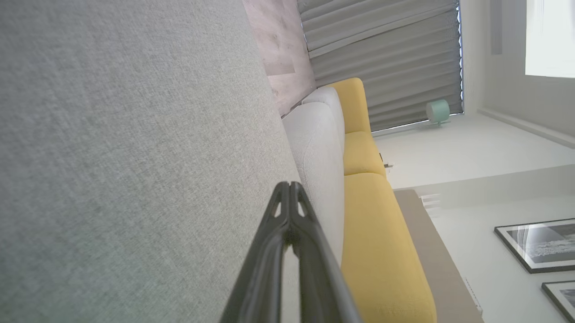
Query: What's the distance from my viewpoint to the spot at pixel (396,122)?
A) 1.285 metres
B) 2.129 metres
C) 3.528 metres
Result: C
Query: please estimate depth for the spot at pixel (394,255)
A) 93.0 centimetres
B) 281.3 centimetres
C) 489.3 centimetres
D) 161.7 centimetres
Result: A
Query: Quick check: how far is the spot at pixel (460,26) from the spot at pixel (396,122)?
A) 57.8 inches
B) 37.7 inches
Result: A
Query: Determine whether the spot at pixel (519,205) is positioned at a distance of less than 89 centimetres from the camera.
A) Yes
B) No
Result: B
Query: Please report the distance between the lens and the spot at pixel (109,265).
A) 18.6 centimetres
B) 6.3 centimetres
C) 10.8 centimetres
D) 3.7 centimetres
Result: C
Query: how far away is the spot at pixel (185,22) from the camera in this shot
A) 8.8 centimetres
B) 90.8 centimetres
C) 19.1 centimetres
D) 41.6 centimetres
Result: C
